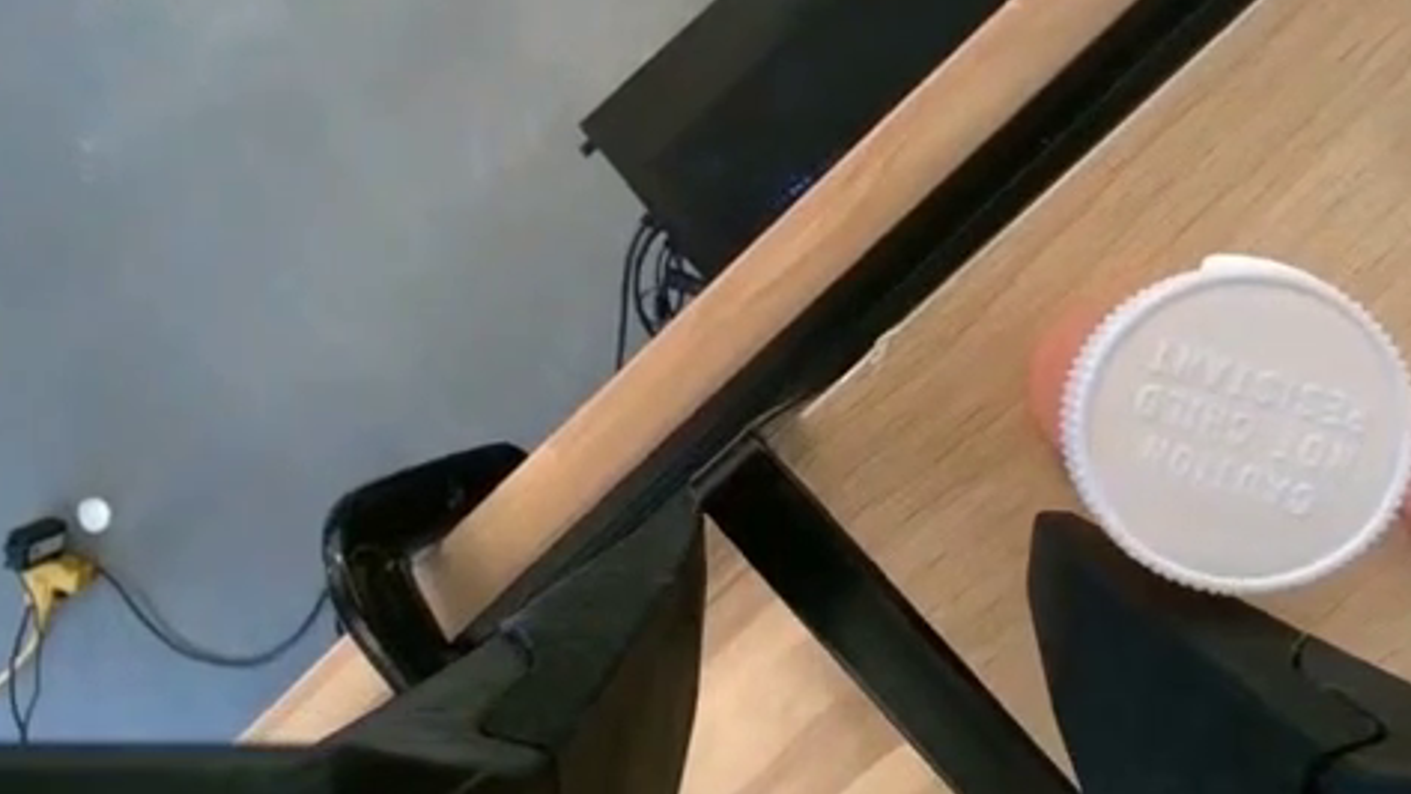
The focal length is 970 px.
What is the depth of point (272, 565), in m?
1.22
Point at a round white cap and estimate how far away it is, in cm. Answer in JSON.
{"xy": [1239, 395], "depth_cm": 7.5}
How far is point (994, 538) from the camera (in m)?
0.14
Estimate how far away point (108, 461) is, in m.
1.25
